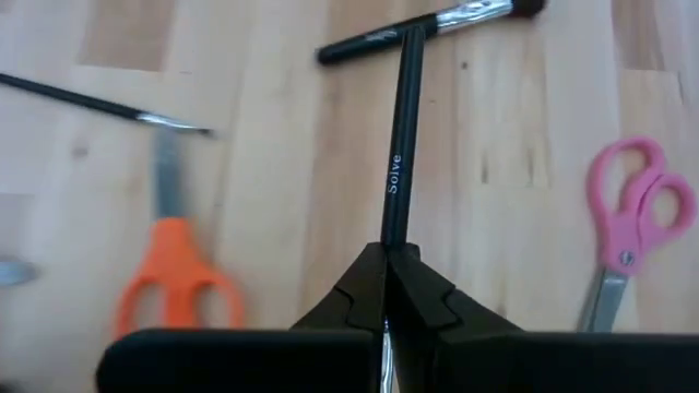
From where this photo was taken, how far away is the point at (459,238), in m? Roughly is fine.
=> That's 0.18 meters.
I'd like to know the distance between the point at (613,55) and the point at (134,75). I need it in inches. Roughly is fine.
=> I'd say 11 inches.
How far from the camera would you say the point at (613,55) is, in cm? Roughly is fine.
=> Maybe 21 centimeters.
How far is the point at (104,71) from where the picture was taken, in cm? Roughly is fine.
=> 19 centimeters or so.
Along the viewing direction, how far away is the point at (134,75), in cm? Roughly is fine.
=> Close to 19 centimeters.
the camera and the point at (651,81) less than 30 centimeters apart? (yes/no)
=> yes
